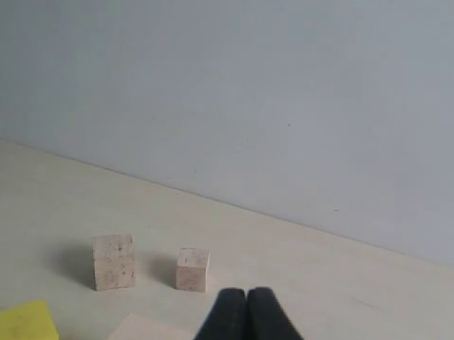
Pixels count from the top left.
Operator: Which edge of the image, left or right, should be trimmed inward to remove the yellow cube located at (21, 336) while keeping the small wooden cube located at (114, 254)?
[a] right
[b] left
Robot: b
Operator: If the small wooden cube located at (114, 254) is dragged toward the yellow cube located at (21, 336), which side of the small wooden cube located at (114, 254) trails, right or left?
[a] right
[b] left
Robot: a
